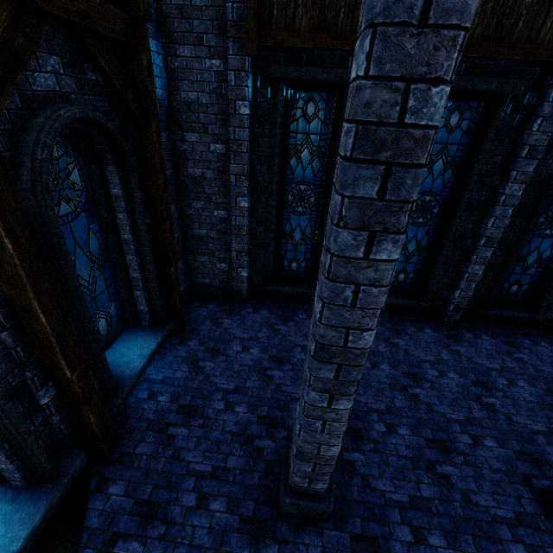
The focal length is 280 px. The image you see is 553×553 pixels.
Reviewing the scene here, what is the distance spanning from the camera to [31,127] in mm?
2918

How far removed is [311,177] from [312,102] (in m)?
1.54

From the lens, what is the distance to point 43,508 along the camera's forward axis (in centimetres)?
328

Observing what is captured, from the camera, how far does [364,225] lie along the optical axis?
5.89 feet

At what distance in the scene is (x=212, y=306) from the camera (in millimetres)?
7859

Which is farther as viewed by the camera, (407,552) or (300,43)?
(300,43)

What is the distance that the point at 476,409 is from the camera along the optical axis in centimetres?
549

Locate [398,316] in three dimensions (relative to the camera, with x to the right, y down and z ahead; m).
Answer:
(3.53, 1.16, 7.98)

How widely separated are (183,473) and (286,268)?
5276mm

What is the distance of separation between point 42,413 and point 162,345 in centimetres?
242

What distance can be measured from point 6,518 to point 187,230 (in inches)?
227

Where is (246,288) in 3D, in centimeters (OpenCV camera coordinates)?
(-85, 33, 790)

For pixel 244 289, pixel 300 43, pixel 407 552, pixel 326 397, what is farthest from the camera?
pixel 244 289

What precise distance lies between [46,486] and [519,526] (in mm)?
6394

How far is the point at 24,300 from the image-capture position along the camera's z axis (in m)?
2.81

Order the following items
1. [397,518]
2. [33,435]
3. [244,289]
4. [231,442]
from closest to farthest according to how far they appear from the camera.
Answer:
[33,435] < [397,518] < [231,442] < [244,289]

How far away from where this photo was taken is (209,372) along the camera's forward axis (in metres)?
5.86

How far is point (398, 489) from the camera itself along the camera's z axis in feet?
13.8

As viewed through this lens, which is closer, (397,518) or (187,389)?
(397,518)

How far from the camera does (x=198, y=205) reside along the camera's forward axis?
6.88m

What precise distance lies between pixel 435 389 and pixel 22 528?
6.83 metres

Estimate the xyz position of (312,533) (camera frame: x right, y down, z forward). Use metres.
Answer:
(0.48, 3.44, 3.71)

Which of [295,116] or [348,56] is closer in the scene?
[348,56]
